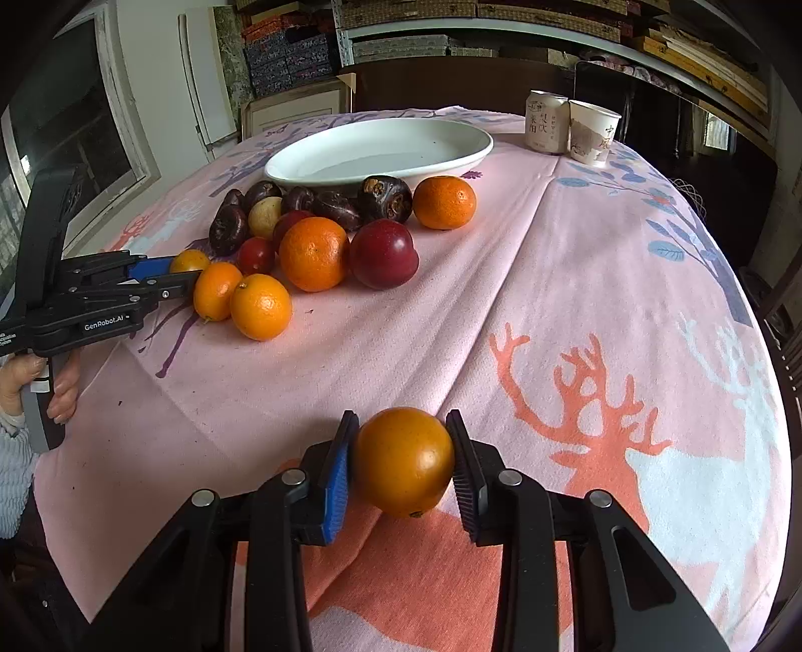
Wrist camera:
Answer true or false: the red apple at [385, 259] is to the right of the small red tomato at [257, 254].
=> True
If a box is put right beside the red apple at [385, 259] on its left-hand side in the picture, is it horizontally closer to the small red tomato at [257, 254] than the red apple at [385, 259] is?
=> Yes
If a loop walks image rows from top to bottom, which of the orange at [402, 454] or the small red tomato at [257, 254] does it hit last?
=> The orange
